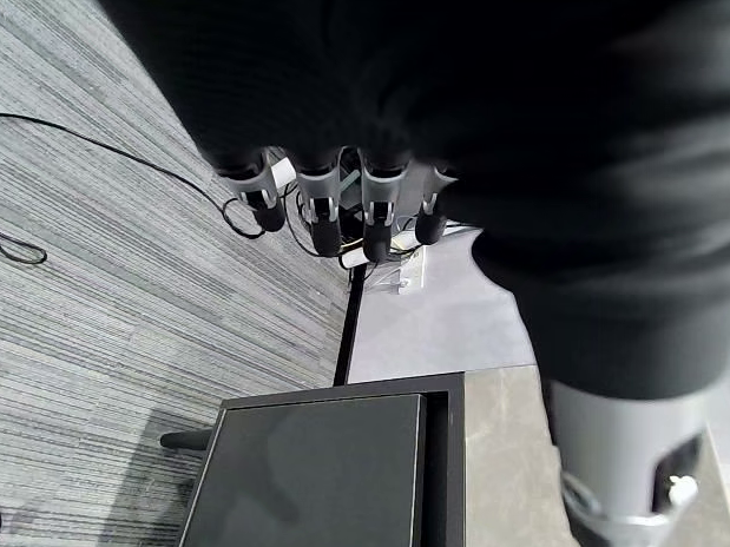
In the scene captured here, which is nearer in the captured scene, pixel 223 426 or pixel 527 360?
pixel 223 426

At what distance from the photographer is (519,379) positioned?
314 millimetres

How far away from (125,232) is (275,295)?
1.173ft

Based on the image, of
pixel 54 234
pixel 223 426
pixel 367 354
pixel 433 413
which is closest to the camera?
pixel 433 413

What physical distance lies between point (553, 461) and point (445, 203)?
0.273 m

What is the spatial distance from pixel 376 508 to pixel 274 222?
0.281 m

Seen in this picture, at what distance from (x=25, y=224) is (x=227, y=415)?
45.5 cm

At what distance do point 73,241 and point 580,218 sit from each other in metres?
0.807

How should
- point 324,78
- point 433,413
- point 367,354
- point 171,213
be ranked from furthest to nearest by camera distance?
point 367,354
point 171,213
point 433,413
point 324,78

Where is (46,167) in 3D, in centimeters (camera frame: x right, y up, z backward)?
(-54.2, 17.9, -64.9)

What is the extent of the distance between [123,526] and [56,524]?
10.0 cm

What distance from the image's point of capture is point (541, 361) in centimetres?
7.8

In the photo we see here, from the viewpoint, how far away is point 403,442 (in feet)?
1.106

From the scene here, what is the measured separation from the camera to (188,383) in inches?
29.41

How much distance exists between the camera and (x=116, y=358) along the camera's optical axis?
66.0 cm

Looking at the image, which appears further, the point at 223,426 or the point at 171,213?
the point at 171,213

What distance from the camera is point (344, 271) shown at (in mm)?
1218

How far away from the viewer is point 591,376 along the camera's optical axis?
68 millimetres

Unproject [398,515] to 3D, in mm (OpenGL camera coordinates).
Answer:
(28, -208, -304)

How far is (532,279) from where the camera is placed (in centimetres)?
6.4

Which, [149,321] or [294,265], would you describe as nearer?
[149,321]

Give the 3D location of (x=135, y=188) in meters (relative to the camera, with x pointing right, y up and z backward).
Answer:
(-0.457, 0.169, -0.758)

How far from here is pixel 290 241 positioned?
1.056 meters
